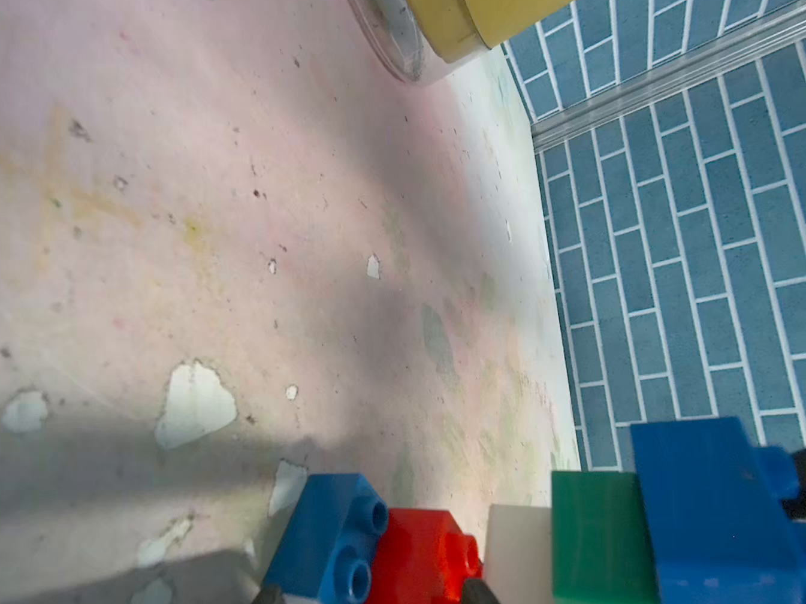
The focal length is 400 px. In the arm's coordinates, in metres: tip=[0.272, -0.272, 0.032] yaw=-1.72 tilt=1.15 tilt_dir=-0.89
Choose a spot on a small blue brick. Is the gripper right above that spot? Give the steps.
Small blue brick: pixel (326, 552)
Going straight down, the gripper lands at: (372, 586)
Error right in the image ≈ -0.010 m
Error up in the image ≈ 0.008 m
Image right, in the arm's axes = (cos(yaw), sin(yaw)) = (cos(-1.72), sin(-1.72)) = (-0.149, -0.989)
Image up, in the arm's axes = (-sin(yaw), cos(yaw)) = (0.989, -0.149)
Move = error right · image right + error up · image up = -0.010 · (-0.149, -0.989) + 0.008 · (0.989, -0.149) = (0.009, 0.009) m
Target = tip + move = (0.272, -0.272) + (0.009, 0.009) = (0.281, -0.263) m
Length of the move = √(0.009² + 0.009²) = 0.013 m
Lined up (within 0.02 m)? 0.013 < 0.02, so yes
